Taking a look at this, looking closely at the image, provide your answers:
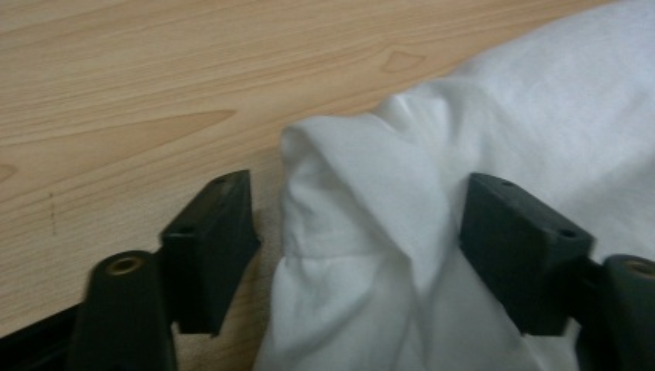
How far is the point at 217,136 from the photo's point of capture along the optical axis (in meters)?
0.12

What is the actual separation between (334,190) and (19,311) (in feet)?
0.32

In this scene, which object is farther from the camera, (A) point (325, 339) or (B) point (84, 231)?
(B) point (84, 231)

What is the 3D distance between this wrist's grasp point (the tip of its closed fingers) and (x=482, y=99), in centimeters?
5.7

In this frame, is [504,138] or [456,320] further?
[504,138]

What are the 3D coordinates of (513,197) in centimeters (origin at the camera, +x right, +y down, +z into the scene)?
(4.5, 0.3, 8.0)

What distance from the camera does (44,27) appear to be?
148 mm

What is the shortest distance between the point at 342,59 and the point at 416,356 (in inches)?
4.63

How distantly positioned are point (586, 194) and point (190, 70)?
0.15 meters

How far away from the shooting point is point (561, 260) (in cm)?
6.5

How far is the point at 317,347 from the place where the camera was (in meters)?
0.08

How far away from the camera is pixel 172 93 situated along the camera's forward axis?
13.3 centimetres

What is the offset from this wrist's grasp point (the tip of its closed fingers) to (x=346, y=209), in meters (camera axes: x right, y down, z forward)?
(-0.005, 0.000, -0.020)

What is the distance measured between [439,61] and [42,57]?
0.559ft

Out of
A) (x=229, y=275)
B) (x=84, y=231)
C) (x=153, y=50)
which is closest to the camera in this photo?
(x=229, y=275)

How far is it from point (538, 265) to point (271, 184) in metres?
0.07

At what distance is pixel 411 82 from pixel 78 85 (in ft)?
0.45

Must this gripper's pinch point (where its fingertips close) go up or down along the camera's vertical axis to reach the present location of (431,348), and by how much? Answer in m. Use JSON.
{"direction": "down", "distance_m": 0.032}

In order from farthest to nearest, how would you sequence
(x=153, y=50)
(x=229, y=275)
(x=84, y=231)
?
(x=153, y=50)
(x=84, y=231)
(x=229, y=275)

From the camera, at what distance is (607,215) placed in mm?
99

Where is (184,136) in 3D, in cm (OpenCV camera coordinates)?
(-5.3, -1.8, 12.4)

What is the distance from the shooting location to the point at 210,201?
2.98 inches

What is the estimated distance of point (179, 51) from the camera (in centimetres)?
14.4

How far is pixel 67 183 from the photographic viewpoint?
0.11 m

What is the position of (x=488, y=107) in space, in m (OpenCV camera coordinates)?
(0.056, -0.027, 0.114)

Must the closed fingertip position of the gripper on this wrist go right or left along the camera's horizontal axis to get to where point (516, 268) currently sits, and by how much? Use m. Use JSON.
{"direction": "right", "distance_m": 0.032}

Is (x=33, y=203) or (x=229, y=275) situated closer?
(x=229, y=275)
